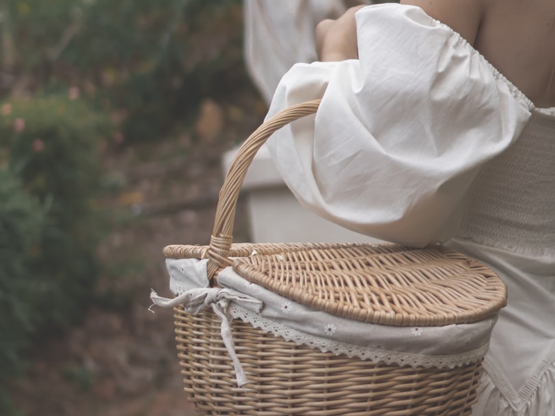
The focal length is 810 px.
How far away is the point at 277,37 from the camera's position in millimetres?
3899

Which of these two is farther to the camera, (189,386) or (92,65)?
(92,65)

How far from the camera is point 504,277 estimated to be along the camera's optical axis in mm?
1697

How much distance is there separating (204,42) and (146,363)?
15.3 ft

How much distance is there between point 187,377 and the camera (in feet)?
5.04

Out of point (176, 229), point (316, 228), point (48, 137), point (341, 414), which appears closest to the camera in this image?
point (341, 414)

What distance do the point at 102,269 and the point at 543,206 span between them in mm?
4077

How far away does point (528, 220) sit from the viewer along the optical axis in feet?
5.54

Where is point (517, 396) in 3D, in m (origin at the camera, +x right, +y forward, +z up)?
(0.48, 1.63, -0.38)

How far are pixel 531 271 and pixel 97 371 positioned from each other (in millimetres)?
3532

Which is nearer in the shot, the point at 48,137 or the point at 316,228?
the point at 316,228

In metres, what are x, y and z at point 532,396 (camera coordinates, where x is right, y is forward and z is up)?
(0.51, 1.62, -0.37)

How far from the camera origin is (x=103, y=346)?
197 inches

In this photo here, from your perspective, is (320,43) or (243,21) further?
(243,21)

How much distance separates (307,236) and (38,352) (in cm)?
193

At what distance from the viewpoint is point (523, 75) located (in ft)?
5.15

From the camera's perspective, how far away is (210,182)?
7602 millimetres

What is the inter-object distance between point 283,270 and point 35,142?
3436 mm

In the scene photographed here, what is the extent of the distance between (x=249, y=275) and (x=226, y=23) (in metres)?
7.59

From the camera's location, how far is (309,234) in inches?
157

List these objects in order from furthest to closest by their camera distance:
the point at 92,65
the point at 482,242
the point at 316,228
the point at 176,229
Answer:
1. the point at 92,65
2. the point at 176,229
3. the point at 316,228
4. the point at 482,242

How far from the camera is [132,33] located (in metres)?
8.35

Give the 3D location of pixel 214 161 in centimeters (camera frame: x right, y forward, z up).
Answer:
(-62, 793, 46)
